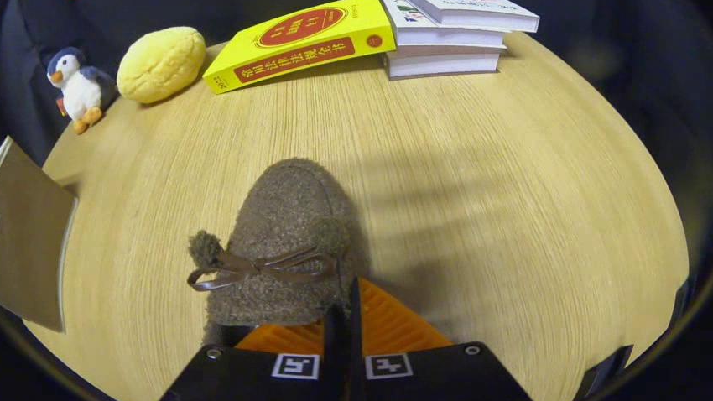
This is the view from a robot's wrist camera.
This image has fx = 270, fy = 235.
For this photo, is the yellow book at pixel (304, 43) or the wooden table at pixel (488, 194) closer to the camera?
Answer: Pretty sure it's the wooden table.
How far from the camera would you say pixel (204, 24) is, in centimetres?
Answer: About 44.0 centimetres.
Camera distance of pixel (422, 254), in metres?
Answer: About 0.197 metres from the camera.
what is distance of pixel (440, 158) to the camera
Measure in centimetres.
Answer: Looks like 23.4 centimetres.
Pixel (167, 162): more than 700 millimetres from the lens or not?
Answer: No
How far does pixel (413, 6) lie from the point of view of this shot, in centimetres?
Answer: Maybe 28.1 centimetres.
